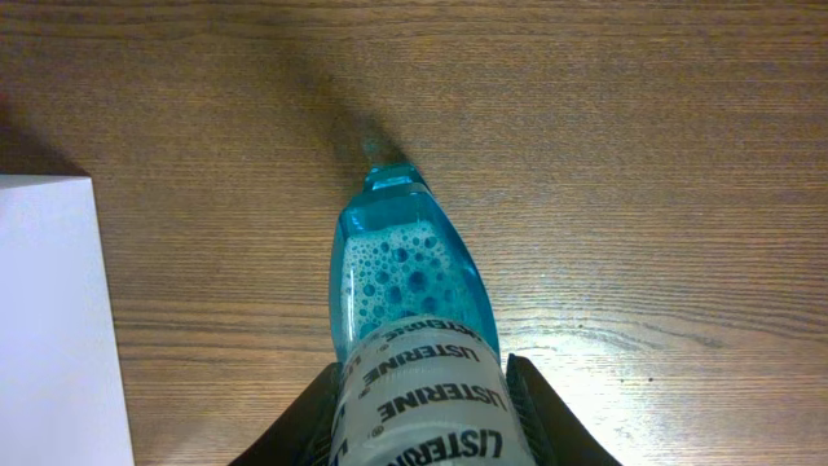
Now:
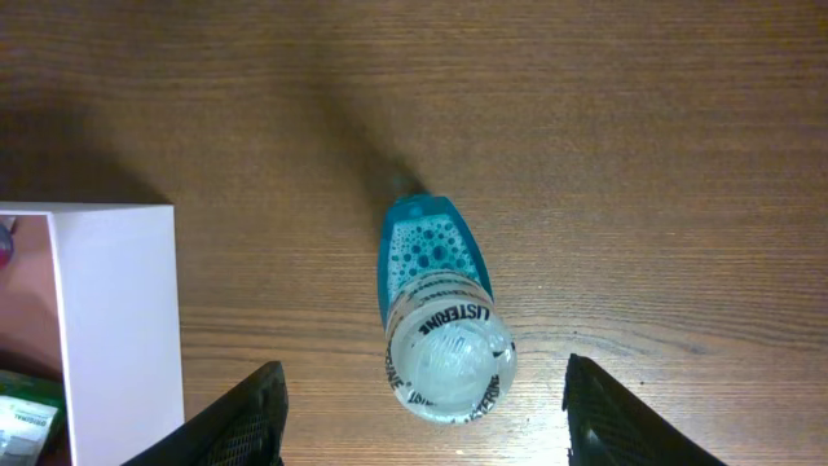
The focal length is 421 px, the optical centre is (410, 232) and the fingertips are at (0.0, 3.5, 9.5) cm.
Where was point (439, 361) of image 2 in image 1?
out of view
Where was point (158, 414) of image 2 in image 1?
[91, 442]
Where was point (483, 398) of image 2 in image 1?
out of view
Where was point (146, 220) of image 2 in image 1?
[57, 197]
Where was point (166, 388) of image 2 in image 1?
[98, 404]
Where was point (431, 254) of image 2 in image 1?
[405, 284]
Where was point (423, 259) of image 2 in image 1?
[394, 292]
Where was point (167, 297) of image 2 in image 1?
[91, 294]
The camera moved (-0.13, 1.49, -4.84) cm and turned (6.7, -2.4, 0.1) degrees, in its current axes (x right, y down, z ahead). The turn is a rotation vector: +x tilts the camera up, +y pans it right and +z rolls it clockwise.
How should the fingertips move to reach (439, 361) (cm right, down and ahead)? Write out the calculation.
Match in image 1: out of view, so can't triangulate
Depth ~ 9.8 cm
Right of the camera = (x - centre x) * depth / focal length = (439 - 410) * 9.8 / 421 = 0.7 cm
Down from the camera = (y - centre y) * depth / focal length = (361 - 232) * 9.8 / 421 = 3.0 cm
From the fingertips = (right, down, depth) - fingertips = (0.7, 3.0, 9.8) - (0.0, 3.5, 9.5) = (0.7, -0.5, 0.3) cm
Is that point where the fingertips would close? yes
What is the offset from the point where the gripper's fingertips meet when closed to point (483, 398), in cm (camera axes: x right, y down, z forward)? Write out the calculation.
Match in image 1: out of view, so can't triangulate
Depth ~ 9.9 cm
Right of the camera = (x - centre x) * depth / focal length = (483 - 410) * 9.9 / 421 = 1.7 cm
Down from the camera = (y - centre y) * depth / focal length = (398 - 232) * 9.9 / 421 = 3.9 cm
From the fingertips = (right, down, depth) - fingertips = (1.7, 3.9, 9.9) - (0.0, 3.5, 9.5) = (1.7, 0.4, 0.4) cm
Is that point where the fingertips would close? yes
